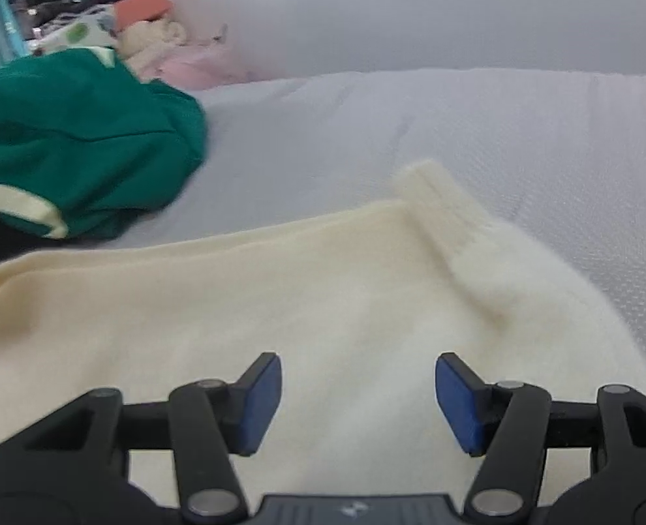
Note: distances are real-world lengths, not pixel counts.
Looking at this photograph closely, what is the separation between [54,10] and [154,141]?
1.58 metres

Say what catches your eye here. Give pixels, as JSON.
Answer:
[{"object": "ribbed cuff", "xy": [444, 209]}]

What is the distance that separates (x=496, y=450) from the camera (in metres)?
0.07

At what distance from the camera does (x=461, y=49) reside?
1.42 meters

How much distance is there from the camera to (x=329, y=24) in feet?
5.28

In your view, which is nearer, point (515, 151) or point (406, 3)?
point (515, 151)

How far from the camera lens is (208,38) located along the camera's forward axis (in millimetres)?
1843

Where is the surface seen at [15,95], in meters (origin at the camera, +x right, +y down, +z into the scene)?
(-0.352, -0.185, 0.449)

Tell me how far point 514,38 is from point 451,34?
0.681 feet

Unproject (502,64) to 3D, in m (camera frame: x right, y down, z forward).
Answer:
(0.559, -0.631, 1.379)

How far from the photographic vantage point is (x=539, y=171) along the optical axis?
36.4cm

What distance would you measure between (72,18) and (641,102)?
77.54 inches

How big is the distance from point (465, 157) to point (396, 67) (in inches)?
51.22

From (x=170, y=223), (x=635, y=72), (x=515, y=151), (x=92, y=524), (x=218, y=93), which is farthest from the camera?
(x=635, y=72)

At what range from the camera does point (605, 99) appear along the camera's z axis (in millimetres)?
446

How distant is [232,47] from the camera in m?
1.86

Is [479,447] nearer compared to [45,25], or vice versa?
[479,447]

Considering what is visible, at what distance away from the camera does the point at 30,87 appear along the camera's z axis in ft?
1.53
